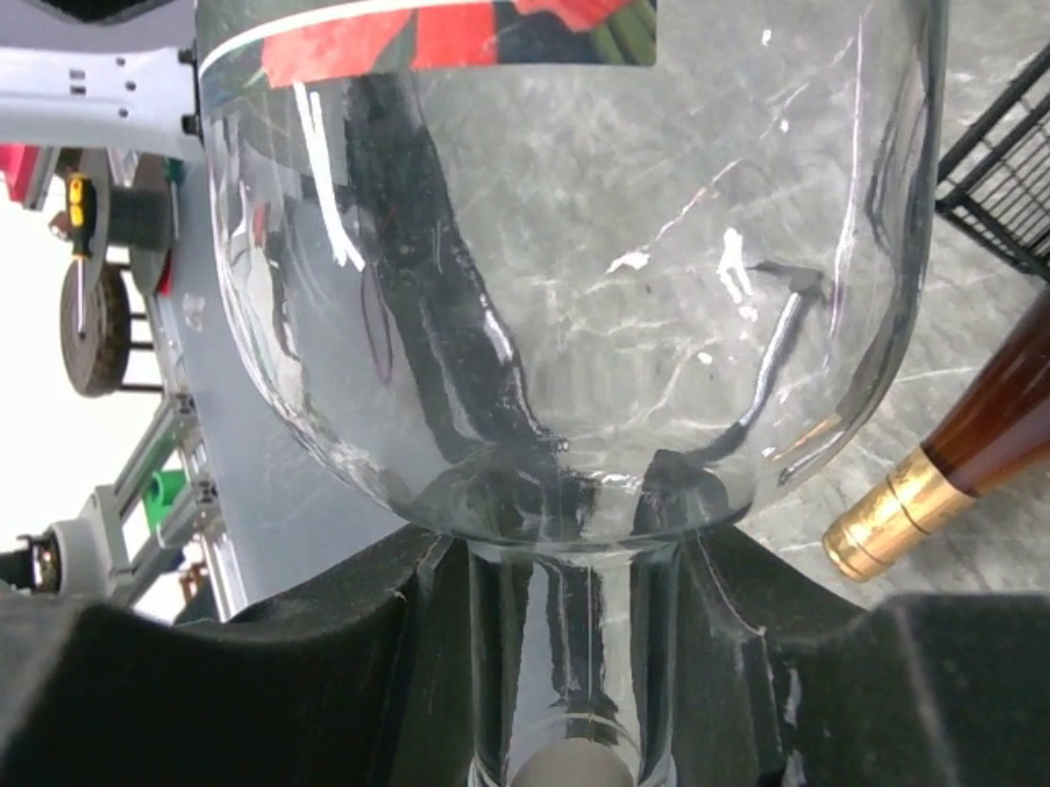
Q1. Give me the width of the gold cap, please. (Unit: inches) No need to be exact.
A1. 1 in.

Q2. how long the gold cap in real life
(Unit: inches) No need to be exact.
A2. 2 in.

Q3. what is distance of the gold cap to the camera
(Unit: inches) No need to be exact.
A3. 11 in.

